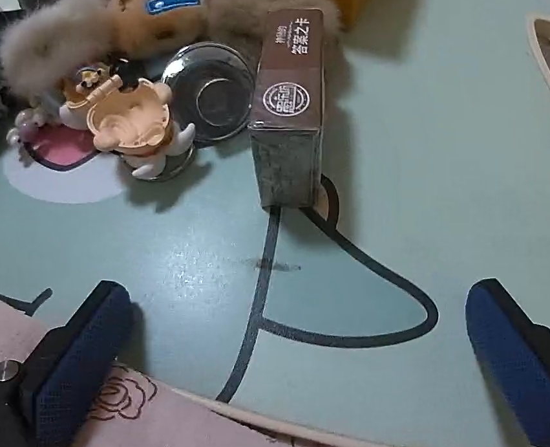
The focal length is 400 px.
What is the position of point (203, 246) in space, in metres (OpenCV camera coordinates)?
(-0.024, 0.008, 0.134)

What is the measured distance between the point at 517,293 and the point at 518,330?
45mm

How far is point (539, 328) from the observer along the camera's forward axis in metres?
0.077

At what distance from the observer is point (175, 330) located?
0.120m

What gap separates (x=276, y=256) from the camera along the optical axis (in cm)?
13.1

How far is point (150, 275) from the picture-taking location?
130mm

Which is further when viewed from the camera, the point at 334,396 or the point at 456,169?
the point at 456,169

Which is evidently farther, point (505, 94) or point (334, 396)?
point (505, 94)

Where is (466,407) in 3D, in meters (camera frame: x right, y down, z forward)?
(0.056, 0.058, 0.102)

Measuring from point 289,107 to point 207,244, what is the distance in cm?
5.6

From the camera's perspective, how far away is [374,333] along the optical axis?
0.116 m

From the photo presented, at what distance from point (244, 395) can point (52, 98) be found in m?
0.129

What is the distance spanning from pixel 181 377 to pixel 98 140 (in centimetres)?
8.5

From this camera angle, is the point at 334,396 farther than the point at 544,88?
No

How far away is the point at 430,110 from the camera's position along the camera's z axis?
157mm

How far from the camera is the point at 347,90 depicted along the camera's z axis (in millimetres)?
165

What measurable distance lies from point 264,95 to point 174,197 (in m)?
0.058

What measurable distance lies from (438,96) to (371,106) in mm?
33

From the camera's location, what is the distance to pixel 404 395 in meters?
0.106

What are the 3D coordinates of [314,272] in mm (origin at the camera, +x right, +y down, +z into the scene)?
(13, 16, 128)

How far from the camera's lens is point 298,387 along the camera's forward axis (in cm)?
11.0
